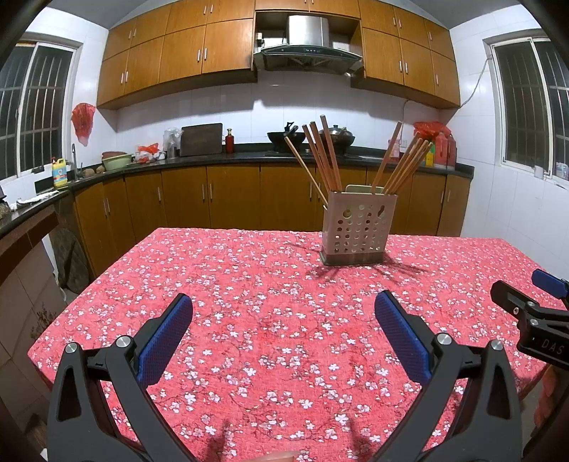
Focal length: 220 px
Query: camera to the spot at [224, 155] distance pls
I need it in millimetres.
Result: 1663 millimetres, roughly.
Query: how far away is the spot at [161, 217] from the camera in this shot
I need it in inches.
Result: Maybe 61.0 inches.
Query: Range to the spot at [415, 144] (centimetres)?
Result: Estimated at 30.5 centimetres.
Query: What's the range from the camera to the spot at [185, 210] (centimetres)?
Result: The depth is 153.5 centimetres.
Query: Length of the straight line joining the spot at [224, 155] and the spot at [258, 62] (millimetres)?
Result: It's about 881 millimetres.
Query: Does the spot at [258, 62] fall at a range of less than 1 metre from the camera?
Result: No.
